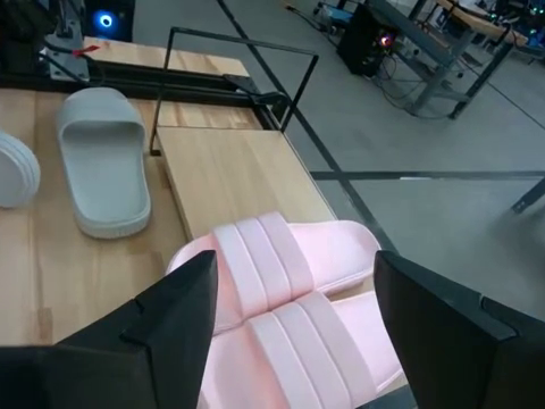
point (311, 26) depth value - 12.7ft
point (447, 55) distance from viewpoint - 9.5ft
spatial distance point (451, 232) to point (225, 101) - 6.4ft
